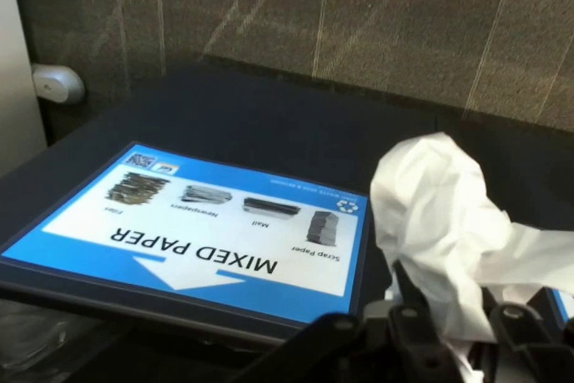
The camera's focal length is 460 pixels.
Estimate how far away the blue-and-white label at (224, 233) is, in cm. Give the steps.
Physical size ~ 27.8 cm
Opposite edges: (65, 201), (357, 261)
Apparent size = sqrt((357 - 65)**2 + (261 - 201)**2) = 298 px
Distance from the camera = focal length * physical size / apparent size = 460 * 27.8 / 298 = 42.9 cm
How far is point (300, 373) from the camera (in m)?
0.097
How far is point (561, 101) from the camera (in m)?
0.860
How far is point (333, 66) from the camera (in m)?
0.876
